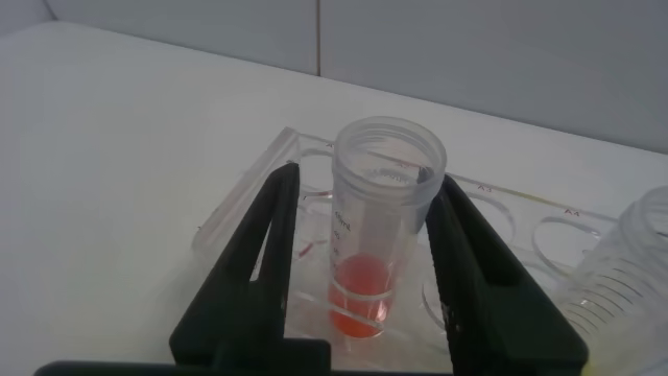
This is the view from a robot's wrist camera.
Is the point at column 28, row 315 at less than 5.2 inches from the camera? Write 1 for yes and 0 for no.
0
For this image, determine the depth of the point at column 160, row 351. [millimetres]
166 millimetres.
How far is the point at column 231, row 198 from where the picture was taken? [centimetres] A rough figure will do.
23 centimetres.
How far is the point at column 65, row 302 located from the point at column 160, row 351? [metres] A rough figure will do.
0.07 metres.
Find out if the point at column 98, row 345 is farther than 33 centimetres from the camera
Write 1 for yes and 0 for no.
0
